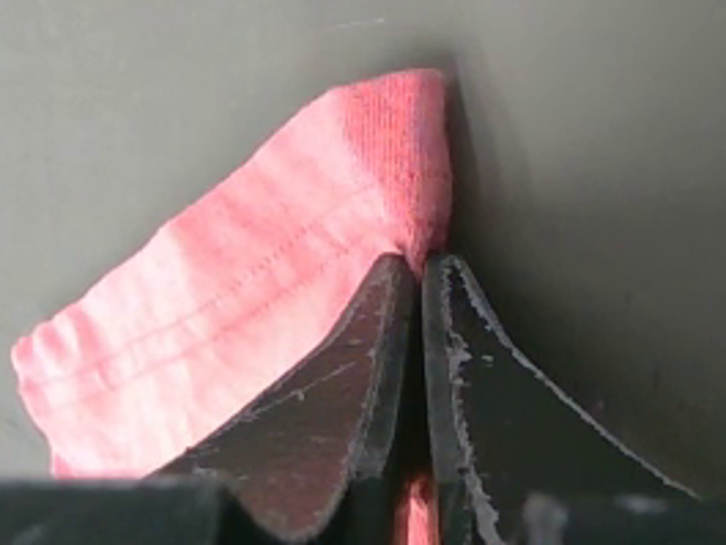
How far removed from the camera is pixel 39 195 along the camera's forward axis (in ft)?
0.93

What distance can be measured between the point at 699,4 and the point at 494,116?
3.6 cm

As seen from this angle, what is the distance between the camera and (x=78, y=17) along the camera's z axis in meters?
0.25

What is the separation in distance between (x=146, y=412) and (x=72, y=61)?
86 millimetres

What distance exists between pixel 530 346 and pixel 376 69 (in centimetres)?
4.7

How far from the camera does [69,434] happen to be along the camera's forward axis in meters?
0.26

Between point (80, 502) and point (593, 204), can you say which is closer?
point (80, 502)

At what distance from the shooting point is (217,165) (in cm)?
20.1

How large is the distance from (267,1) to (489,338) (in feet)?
0.30

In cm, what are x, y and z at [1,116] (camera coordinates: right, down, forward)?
(-9.9, -4.3, 29.9)

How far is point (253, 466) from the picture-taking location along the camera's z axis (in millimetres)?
80

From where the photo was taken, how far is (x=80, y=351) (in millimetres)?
241

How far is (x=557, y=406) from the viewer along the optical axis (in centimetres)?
9.3

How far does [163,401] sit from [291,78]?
0.07 m

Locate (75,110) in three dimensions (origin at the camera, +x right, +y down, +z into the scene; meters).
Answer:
(-0.067, -0.038, 0.255)

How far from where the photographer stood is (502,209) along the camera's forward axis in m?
0.14

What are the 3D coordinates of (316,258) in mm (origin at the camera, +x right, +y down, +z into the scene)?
(-7, -2, 166)

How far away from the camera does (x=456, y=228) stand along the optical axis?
0.490 ft

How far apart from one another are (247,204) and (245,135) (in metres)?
0.02
